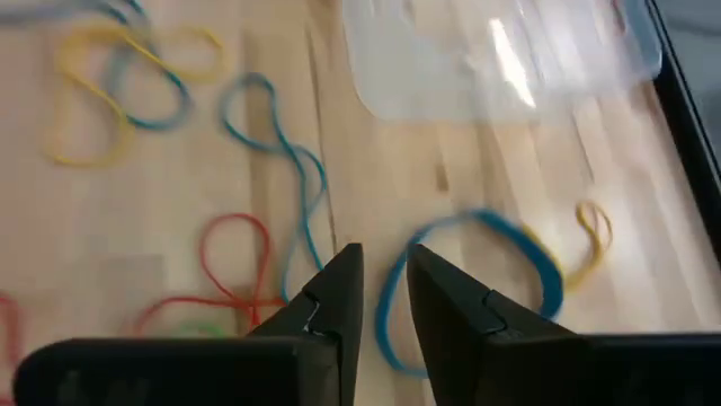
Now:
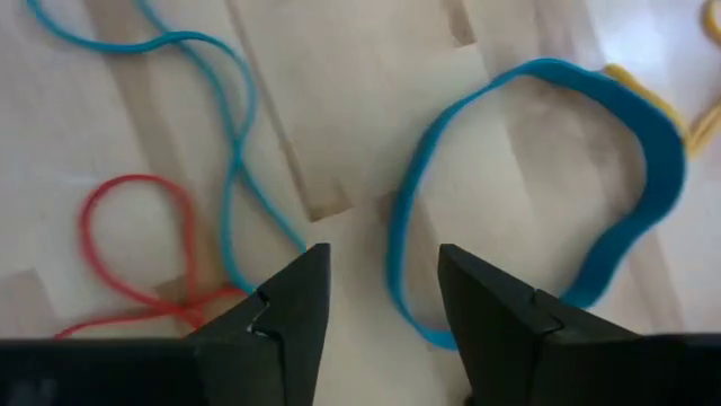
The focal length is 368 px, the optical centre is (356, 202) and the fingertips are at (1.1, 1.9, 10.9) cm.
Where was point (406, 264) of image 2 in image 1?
[390, 316]
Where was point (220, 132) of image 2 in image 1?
[297, 205]
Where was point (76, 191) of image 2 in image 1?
[205, 214]
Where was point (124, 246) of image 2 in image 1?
[223, 255]
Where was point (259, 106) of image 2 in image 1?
[323, 196]
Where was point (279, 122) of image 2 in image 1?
[331, 208]
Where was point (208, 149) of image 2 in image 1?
[288, 212]
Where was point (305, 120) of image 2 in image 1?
[347, 210]
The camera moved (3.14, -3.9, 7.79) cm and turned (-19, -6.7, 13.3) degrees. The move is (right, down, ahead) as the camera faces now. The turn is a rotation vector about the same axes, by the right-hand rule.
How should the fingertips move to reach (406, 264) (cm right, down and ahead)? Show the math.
Same point in image 1: (390, 316)
Lens distortion: small
Corrected for the turn = (390, 316) rotated by (19, 6.7, -13.3) degrees = (443, 177)
Parallax in y = 177 - 264 = -87 px
Pixels from centre = 177 - 202 = -25 px
Depth = (focal length · move down - pixels from centre · move ahead) / parallax = (368 · (-3.9) - (-25) · 7.79) / (-87) = (-1435.2 - (-194.75)) / (-87) = -1240.45 / (-87) = 14.3 cm
Right of the camera = (x - centre x) · depth / focal length = (406 - 356) · 14.3 / 368 = 1.9 cm
Down from the camera = (y - centre y) · depth / focal length = (264 - 202) · 14.3 / 368 = 2.4 cm
From the fingertips = (right, down, depth) - fingertips = (1.9, 2.4, 14.3) - (1.1, 1.9, 10.9) = (0.8, 0.5, 3.4) cm
Would the fingertips close on that exact spot? no
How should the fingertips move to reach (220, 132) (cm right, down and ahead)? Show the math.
Same point in image 1: (297, 205)
Lens distortion: small
Corrected for the turn = (297, 205) rotated by (19, 6.7, -13.3) degrees = (327, 90)
Parallax in x = 327 - 220 = 107 px
Pixels from centre = 327 - 356 = -29 px
Depth = (focal length · move right - pixels from centre · move ahead) / parallax = (368 · 3.14 - (-29) · 7.79) / 107 = (1155.52 - (-225.91)) / 107 = 1381.43 / 107 = 12.9 cm
Right of the camera = (x - centre x) · depth / focal length = (220 - 356) · 12.9 / 368 = -4.8 cm
Down from the camera = (y - centre y) · depth / focal length = (132 - 202) · 12.9 / 368 = -2.5 cm
From the fingertips = (right, down, depth) - fingertips = (-4.8, -2.5, 12.9) - (1.1, 1.9, 10.9) = (-5.9, -4.4, 2.0) cm
Would the fingertips close on that exact spot? no
